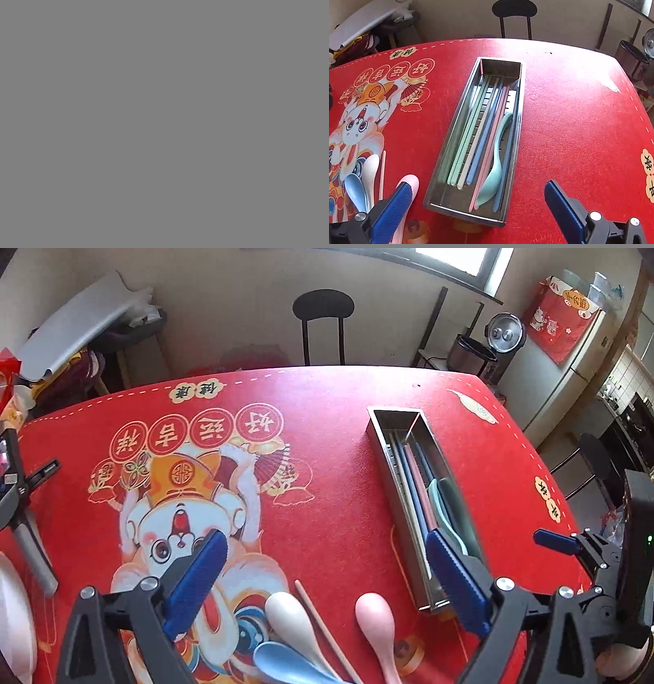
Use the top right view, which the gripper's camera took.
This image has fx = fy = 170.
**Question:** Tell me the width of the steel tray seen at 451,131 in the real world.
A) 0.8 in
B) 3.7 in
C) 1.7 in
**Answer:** B

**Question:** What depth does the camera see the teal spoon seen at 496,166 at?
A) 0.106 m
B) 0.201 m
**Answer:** B

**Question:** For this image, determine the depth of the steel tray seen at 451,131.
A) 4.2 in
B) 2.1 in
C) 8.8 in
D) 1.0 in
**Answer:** C

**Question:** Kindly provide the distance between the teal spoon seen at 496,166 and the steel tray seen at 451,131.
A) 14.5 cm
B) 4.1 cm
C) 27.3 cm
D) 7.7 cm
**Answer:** D

